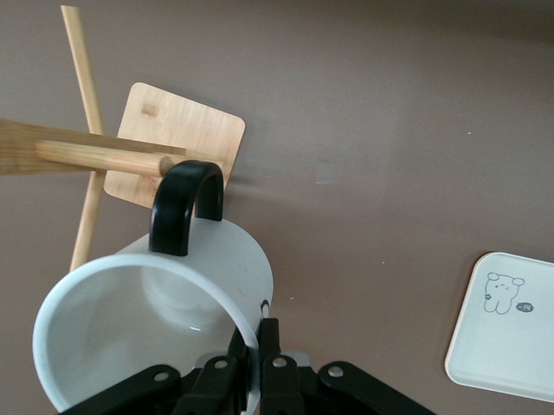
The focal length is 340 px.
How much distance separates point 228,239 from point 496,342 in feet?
1.771

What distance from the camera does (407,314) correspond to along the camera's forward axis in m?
0.514

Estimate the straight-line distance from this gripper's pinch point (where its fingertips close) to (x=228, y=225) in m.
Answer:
0.064

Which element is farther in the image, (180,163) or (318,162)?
(318,162)

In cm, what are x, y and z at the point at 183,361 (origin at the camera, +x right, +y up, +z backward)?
(-5.9, -9.1, -20.2)

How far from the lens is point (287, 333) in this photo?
20.18 inches

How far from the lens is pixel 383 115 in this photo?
47.1 cm

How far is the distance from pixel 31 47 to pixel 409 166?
0.543 m

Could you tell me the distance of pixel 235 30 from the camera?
44.9 centimetres

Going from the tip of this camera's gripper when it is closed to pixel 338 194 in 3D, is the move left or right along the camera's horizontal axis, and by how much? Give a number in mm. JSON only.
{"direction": "right", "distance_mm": 95}

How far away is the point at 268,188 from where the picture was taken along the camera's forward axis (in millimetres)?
481

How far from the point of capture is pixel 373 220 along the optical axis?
19.36 inches

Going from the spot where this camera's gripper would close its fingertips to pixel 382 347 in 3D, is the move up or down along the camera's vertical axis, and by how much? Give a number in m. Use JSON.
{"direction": "down", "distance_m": 0.150}

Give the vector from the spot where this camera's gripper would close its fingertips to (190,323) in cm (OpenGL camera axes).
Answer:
(-4.9, -1.2, -5.6)

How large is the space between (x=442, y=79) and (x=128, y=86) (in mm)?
435

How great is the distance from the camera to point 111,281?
16.8 cm

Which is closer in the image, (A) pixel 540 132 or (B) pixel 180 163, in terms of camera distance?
(B) pixel 180 163

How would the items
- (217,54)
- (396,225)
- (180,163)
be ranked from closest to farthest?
(180,163), (217,54), (396,225)

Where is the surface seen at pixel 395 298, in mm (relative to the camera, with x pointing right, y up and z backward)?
(176, -134, -510)

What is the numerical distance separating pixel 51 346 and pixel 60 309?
0.060 feet

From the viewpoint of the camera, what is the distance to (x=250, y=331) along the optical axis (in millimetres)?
136

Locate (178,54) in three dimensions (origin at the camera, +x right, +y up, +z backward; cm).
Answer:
(-13.7, 21.2, -45.1)

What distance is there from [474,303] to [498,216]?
136 millimetres

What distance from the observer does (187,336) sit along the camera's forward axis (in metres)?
0.216

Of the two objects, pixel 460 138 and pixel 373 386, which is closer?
pixel 373 386

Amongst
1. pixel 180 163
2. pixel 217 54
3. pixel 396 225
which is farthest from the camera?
pixel 396 225
